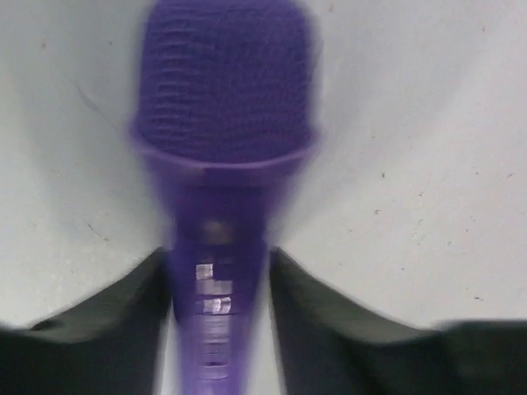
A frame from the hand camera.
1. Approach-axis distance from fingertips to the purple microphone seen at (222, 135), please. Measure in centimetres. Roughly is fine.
1
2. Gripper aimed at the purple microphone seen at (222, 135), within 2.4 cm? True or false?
False
